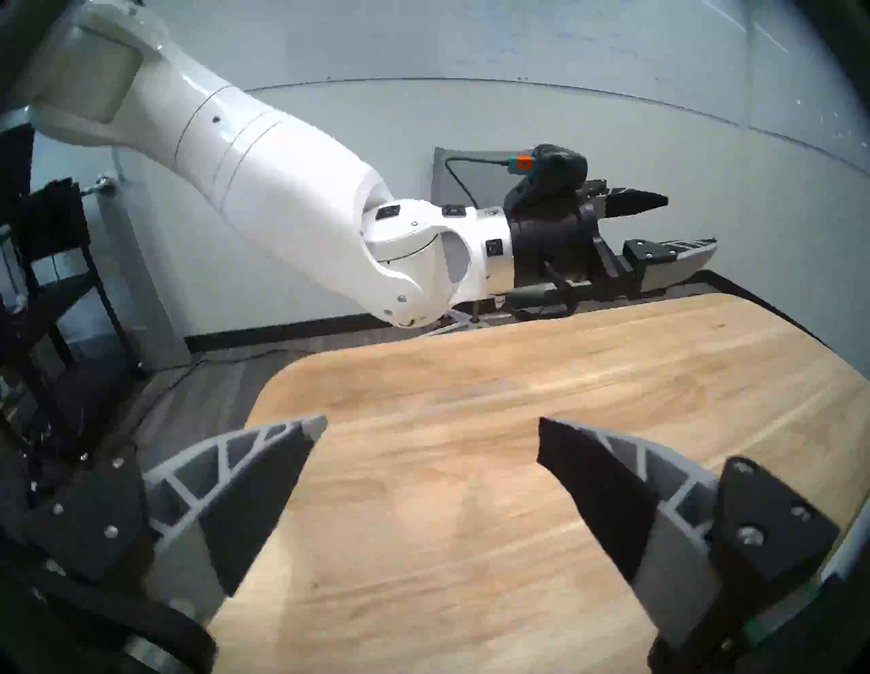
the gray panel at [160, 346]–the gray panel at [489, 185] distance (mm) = 1806
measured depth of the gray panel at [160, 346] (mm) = 1548
